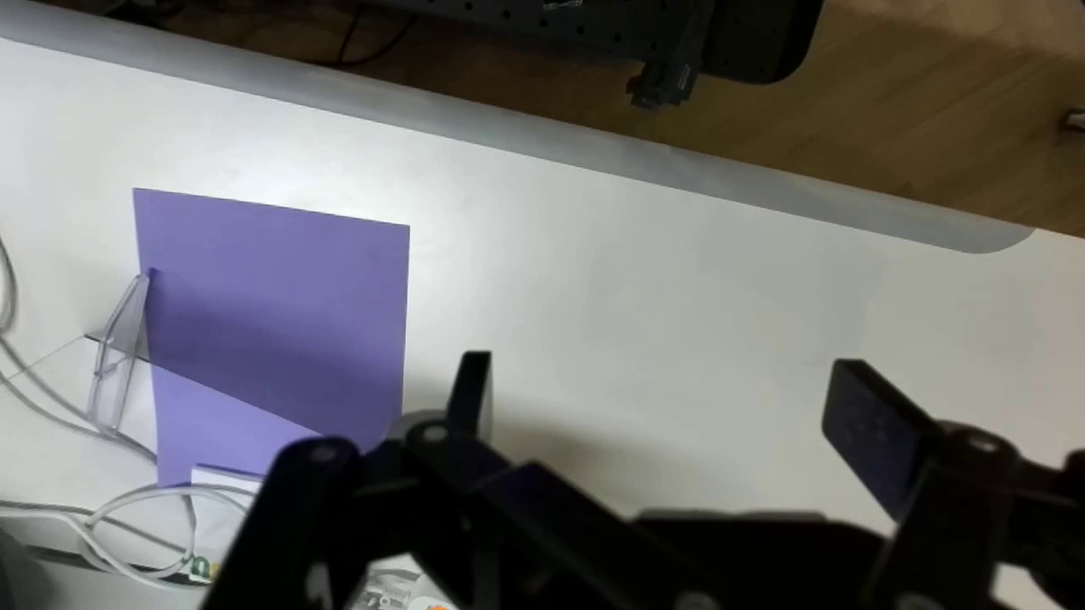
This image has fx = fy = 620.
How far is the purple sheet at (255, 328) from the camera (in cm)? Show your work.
Physical size ~ 26.5 cm
Opposite edges: (147, 337), (405, 317)
Size in pixels = sqrt((405 - 147)**2 + (337 - 317)**2) = 259 px
Distance = focal length * physical size / size in pixels = 620 * 26.5 / 259 = 63.4 cm
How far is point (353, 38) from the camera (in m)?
1.366
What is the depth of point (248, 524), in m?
0.091
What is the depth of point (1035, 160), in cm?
149.6
